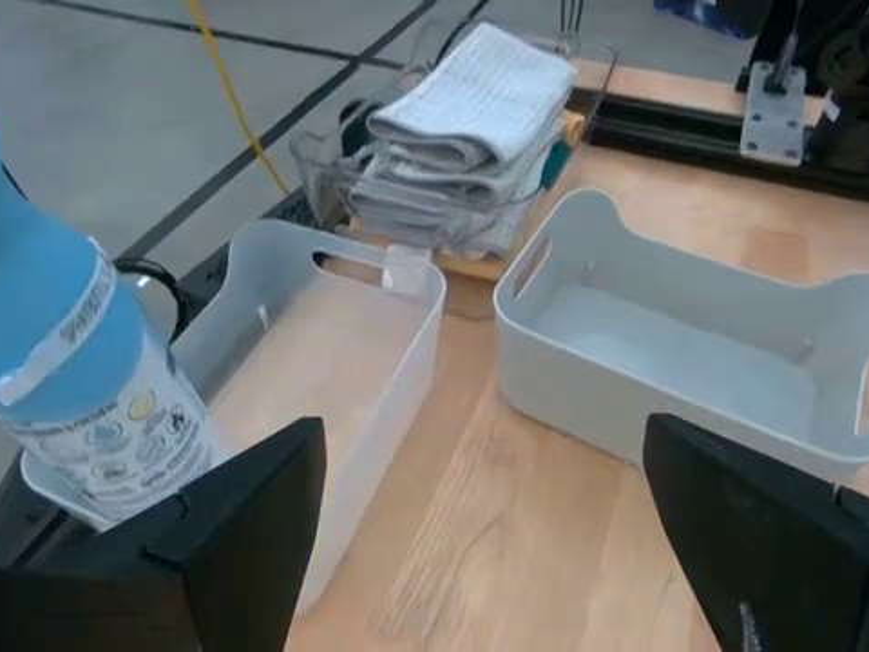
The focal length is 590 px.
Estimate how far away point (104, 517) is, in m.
0.240
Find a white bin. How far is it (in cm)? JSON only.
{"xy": [306, 345], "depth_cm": 39.7}
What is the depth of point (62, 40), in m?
2.770
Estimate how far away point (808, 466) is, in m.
0.262
